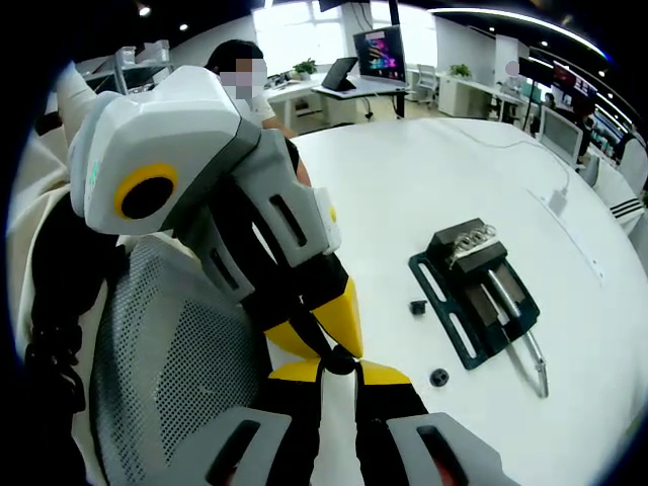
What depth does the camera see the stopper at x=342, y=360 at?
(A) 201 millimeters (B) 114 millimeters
B
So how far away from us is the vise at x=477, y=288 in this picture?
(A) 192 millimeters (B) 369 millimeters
A
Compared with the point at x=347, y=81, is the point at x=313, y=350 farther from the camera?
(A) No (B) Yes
A
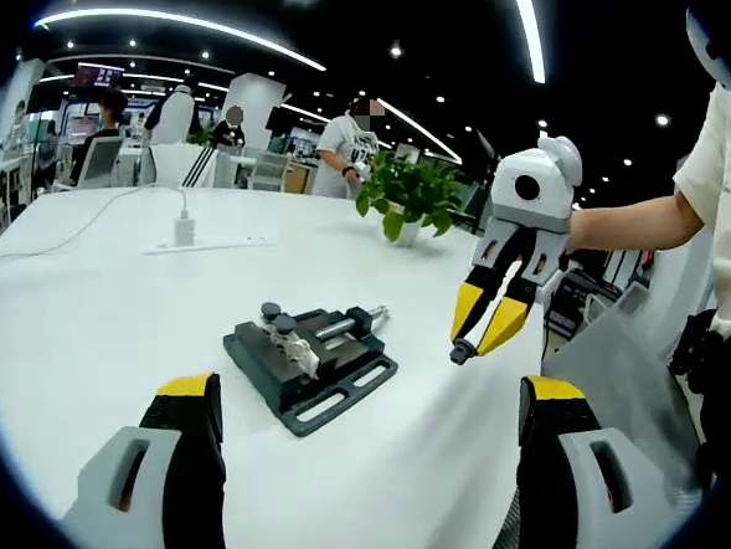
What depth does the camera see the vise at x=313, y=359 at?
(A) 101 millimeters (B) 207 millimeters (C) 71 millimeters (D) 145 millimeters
B
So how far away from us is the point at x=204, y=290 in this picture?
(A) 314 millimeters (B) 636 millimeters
A
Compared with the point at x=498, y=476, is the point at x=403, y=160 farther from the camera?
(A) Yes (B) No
A
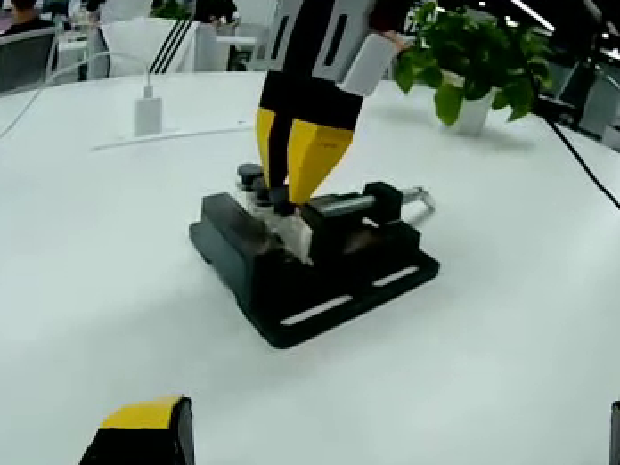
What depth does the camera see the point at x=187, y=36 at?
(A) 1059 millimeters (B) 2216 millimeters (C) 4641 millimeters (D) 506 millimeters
A
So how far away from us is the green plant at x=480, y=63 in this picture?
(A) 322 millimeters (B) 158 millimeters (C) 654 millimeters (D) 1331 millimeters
C
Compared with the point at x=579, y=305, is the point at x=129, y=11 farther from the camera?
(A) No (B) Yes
B
